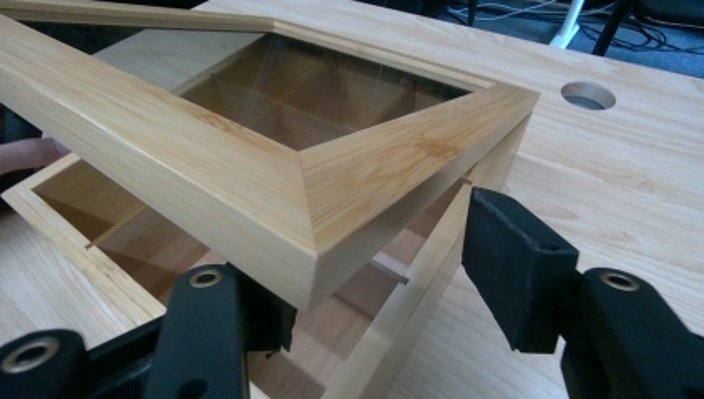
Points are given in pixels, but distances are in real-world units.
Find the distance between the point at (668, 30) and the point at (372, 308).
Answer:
214.5cm
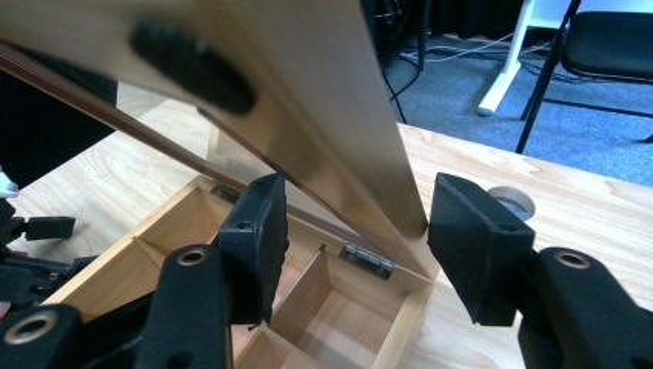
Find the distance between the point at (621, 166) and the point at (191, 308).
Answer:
151.6cm
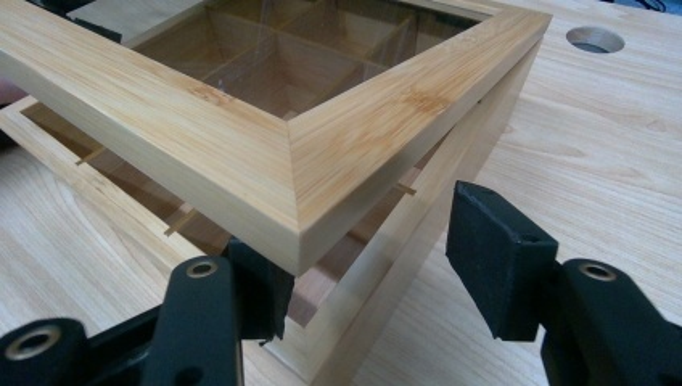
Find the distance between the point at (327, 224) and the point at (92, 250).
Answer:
21.8cm
